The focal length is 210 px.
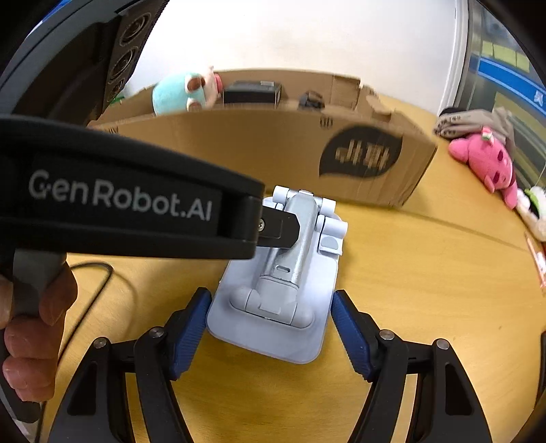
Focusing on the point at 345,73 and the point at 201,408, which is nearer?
the point at 201,408

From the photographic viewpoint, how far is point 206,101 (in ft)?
1.040

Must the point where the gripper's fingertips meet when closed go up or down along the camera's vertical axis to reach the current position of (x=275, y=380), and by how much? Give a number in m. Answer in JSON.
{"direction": "down", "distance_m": 0.053}

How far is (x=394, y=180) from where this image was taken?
16.2 centimetres

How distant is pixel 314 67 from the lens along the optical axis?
0.655m

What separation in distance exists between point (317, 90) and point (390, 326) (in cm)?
46.6

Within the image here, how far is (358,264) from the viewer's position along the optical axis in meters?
0.158

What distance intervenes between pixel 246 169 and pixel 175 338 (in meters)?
0.152

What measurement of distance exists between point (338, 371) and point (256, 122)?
0.611 feet

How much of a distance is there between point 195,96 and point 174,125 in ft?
0.590

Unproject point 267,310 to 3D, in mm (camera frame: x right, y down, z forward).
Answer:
(-1, 35, 94)

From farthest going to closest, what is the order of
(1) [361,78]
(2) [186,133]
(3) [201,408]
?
(1) [361,78]
(2) [186,133]
(3) [201,408]

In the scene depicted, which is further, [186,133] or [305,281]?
[186,133]

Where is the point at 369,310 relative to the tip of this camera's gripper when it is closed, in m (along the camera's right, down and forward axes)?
(0.072, 0.018, 0.005)

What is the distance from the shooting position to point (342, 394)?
98mm

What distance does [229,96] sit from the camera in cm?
32.9

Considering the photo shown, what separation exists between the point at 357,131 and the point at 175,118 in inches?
5.88

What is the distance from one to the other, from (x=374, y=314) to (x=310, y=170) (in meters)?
0.128

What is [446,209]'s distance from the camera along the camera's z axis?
20.7cm

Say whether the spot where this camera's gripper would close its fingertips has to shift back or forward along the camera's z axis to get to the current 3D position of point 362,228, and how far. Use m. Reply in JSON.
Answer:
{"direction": "forward", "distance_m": 0.053}

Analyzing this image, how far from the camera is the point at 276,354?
0.299 feet

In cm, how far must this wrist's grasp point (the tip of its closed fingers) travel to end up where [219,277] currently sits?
4.4

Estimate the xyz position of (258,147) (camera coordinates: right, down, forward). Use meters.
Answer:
(-0.010, -0.073, 0.163)

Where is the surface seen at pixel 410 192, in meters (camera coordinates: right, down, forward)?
(0.138, -0.042, 0.170)

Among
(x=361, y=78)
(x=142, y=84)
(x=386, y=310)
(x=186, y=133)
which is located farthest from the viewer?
(x=142, y=84)

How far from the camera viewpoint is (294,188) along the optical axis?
0.191 m

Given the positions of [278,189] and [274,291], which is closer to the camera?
[274,291]
